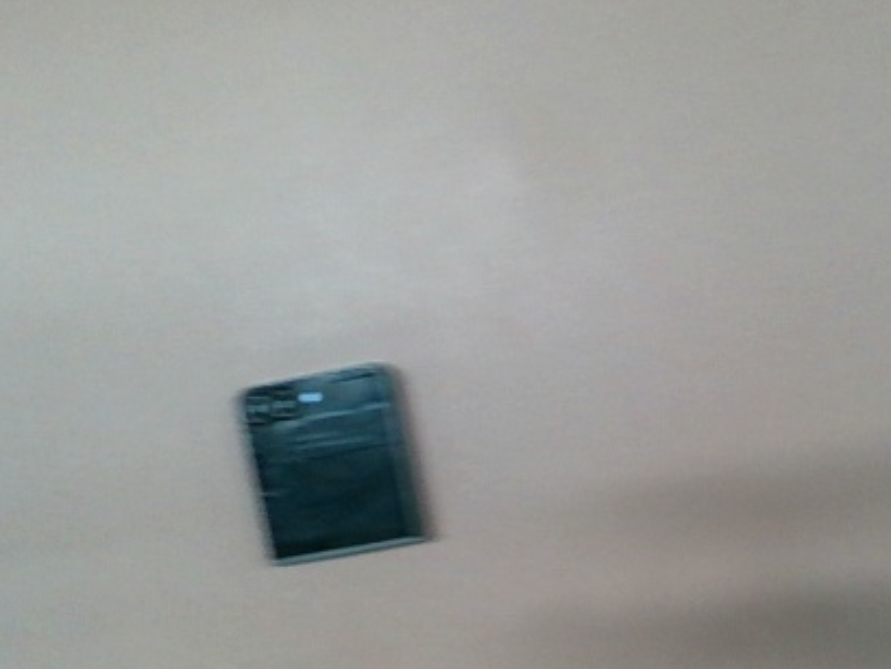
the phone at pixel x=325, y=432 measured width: 0.075 metres
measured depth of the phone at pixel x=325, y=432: 0.391 metres
